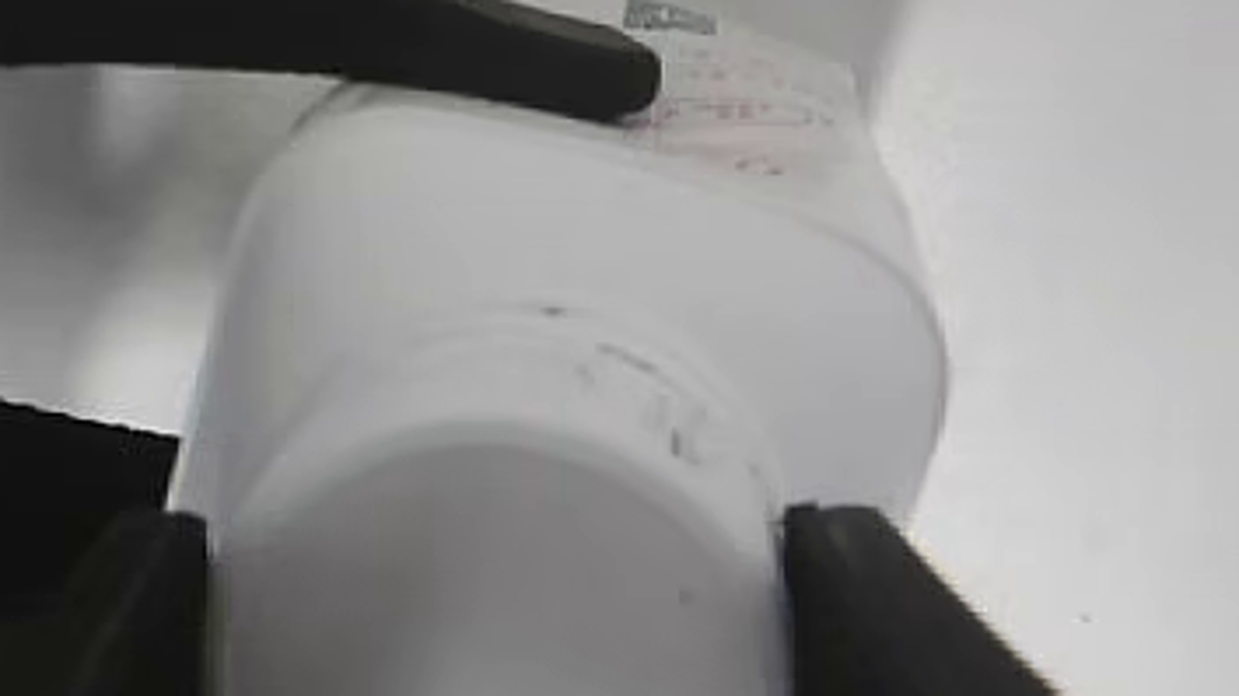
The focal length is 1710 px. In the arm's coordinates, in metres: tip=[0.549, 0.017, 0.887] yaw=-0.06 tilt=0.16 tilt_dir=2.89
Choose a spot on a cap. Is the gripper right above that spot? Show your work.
Cap: pixel (495, 680)
Going straight down, the gripper lands at: (502, 639)
Gap right in the image ≈ 0.003 m
Gap up in the image ≈ 0.008 m (as if seen from straight overhead; perspective puts the point's pixel below the landing spot)
Image right, in the arm's axes = (cos(yaw), sin(yaw)) = (cos(-0.06), sin(-0.06)) = (0.998, -0.060)
Image up, in the arm's axes = (-sin(yaw), cos(yaw)) = (0.060, 0.998)
Move = gap right · image right + gap up · image up = 0.003 · (0.998, -0.060) + 0.008 · (0.060, 0.998) = (0.003, 0.008) m
Target = tip + move = (0.549, 0.017) + (0.003, 0.008) = (0.552, 0.025) m
Length of the move = √(0.003² + 0.008²) = 0.009 m
Lined up (within 0.02 m)? 0.009 < 0.02, so yes
